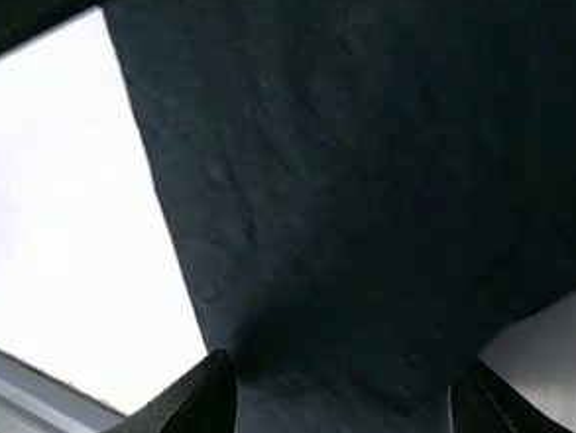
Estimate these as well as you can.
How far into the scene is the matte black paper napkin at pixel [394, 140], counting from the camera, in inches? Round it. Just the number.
5
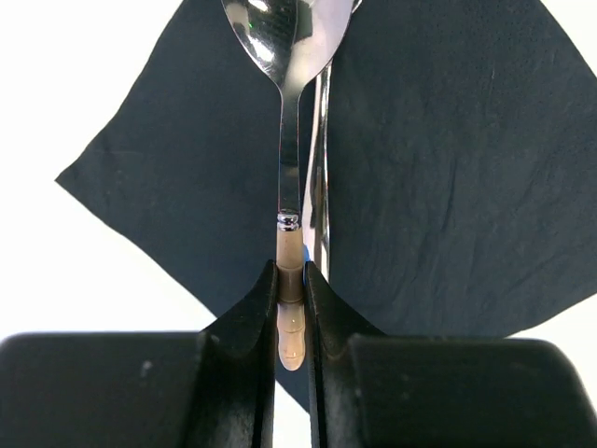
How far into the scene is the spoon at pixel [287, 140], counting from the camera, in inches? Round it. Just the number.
5
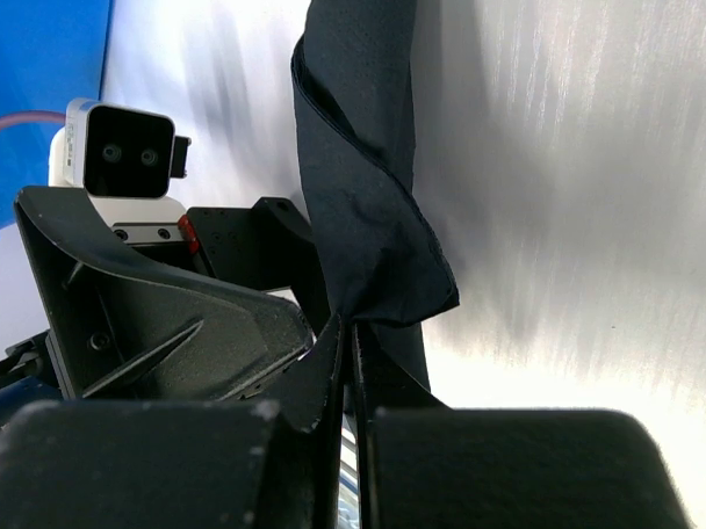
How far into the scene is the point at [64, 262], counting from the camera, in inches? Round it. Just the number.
6
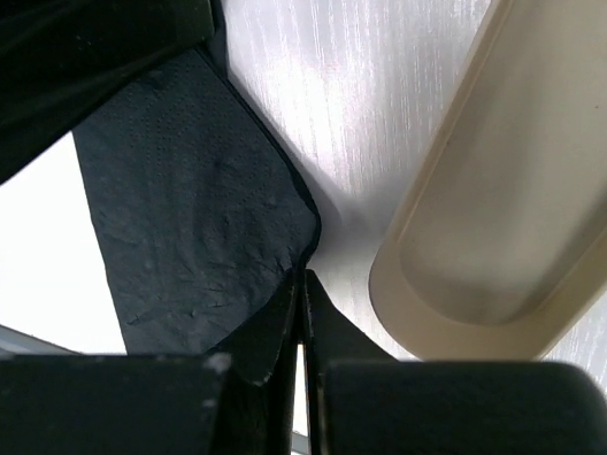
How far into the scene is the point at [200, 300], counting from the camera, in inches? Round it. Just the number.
8
